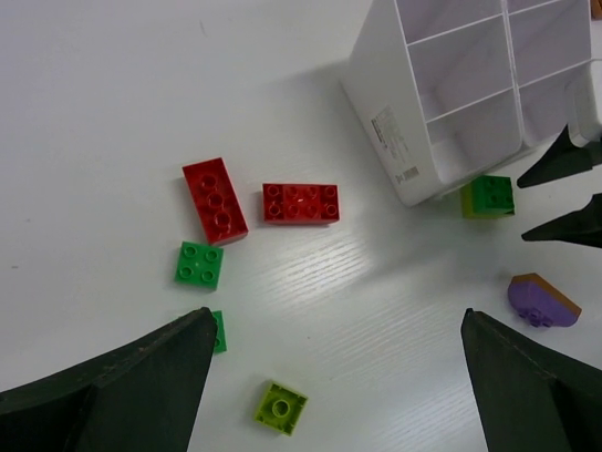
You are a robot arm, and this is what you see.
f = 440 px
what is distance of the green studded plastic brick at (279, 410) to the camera 34 cm.
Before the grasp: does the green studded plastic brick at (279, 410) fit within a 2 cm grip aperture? No.
